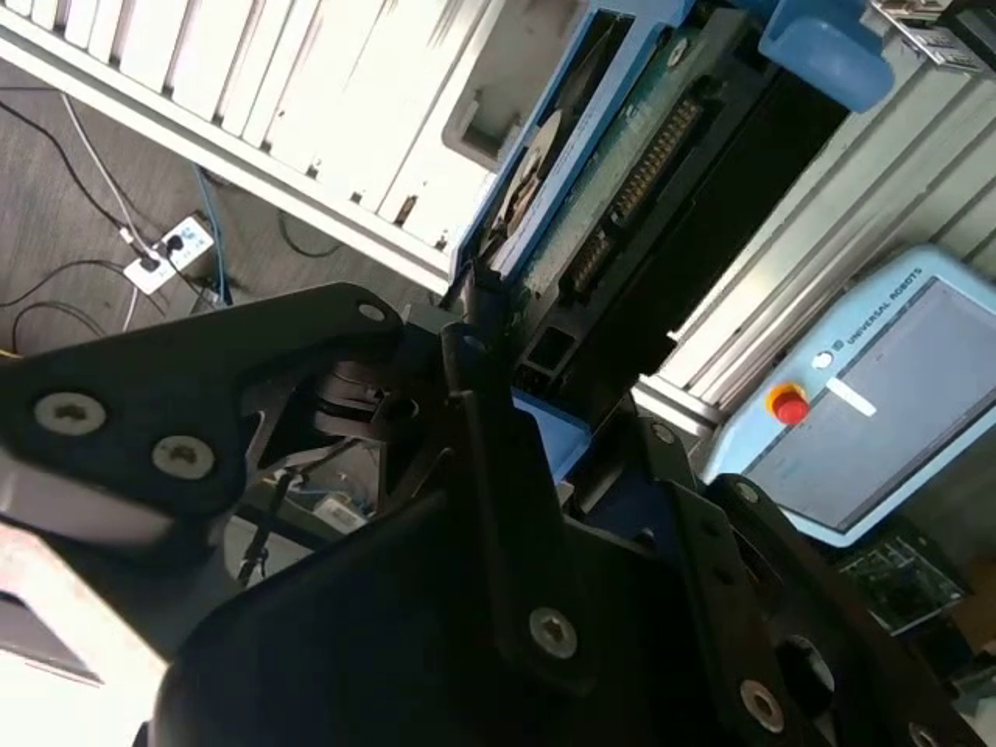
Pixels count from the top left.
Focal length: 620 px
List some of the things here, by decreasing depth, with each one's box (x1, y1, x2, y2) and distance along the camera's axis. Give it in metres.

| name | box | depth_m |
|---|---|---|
| white power strip | [123, 216, 215, 296] | 1.391 |
| green circuit board | [512, 23, 738, 325] | 0.110 |

